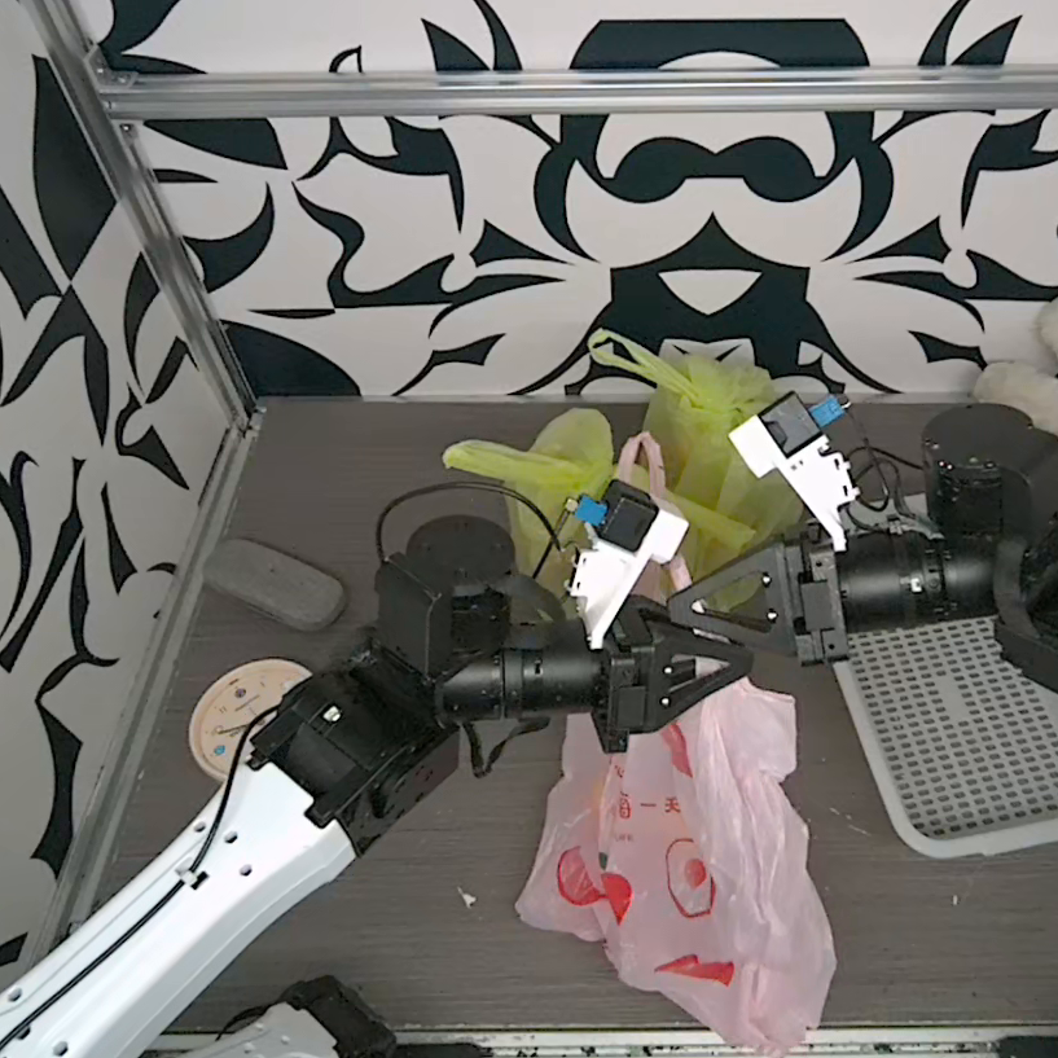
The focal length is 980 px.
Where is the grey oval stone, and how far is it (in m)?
(302, 596), 1.008 m
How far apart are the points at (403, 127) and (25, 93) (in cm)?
32.9
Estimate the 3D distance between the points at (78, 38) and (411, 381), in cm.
48.9
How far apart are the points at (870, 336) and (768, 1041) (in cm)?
80.8
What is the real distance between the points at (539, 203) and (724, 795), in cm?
69.8
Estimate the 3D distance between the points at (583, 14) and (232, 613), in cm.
68.9
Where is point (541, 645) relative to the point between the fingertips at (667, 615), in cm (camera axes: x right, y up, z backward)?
-7.2, -1.5, 1.7
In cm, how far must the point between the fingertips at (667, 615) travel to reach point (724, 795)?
13.4
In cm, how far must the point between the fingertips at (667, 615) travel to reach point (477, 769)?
14.5
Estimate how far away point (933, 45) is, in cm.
93.4
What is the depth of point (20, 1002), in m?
0.41
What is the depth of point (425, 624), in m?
0.49
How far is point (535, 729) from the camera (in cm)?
61.2
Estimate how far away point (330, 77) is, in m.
0.95
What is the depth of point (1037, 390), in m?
1.16
